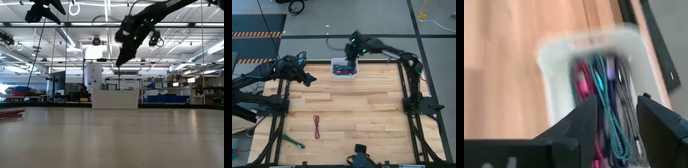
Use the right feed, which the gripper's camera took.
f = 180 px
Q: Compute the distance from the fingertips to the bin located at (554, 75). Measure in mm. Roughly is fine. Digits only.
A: 190
